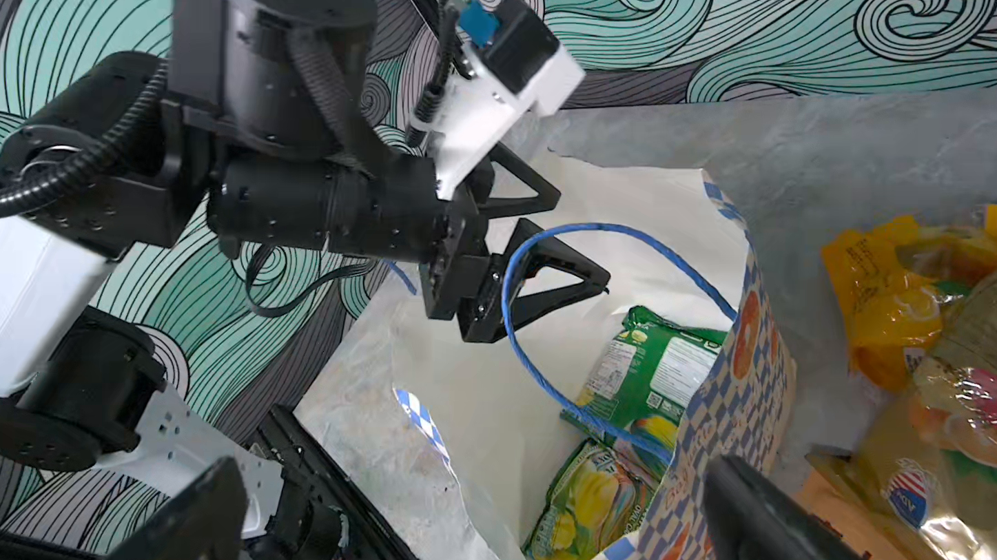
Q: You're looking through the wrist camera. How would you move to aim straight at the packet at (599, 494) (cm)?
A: Right by 12.0 centimetres; down by 32.1 centimetres
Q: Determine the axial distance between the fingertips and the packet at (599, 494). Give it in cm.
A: 21.4 centimetres
